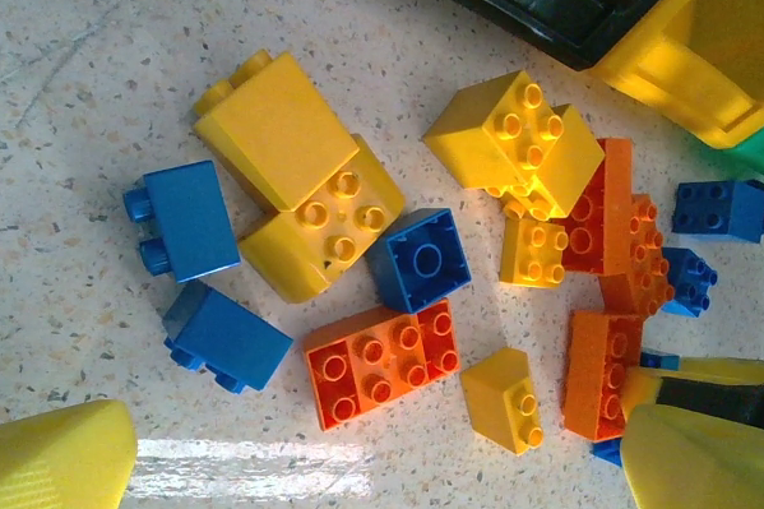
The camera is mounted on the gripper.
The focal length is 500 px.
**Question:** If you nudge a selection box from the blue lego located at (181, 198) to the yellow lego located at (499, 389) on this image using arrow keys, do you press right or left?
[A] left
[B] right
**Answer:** B

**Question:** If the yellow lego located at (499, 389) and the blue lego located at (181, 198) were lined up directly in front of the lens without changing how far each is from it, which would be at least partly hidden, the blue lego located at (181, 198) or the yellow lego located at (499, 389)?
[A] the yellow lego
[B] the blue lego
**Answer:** A

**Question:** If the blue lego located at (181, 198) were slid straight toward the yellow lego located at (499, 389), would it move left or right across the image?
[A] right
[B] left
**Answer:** A

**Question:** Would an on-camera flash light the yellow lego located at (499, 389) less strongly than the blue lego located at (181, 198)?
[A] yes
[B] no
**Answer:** A

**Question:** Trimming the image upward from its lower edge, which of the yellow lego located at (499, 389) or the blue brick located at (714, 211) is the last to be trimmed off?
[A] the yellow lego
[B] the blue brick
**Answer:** B

